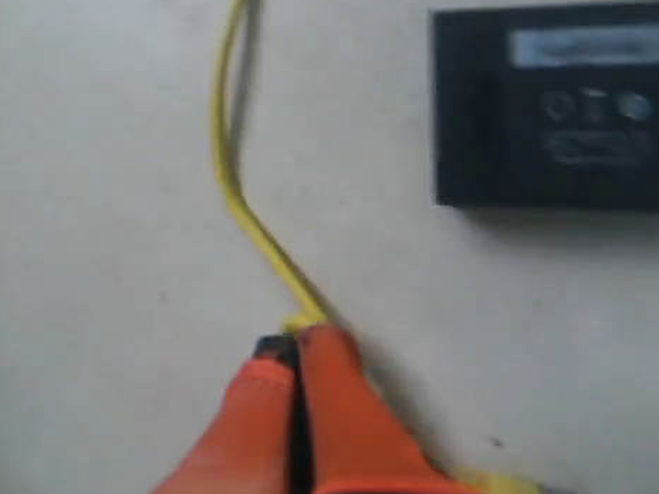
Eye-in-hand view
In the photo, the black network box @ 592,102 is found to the right of the gripper.
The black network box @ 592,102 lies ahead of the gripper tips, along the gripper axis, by 78 mm.
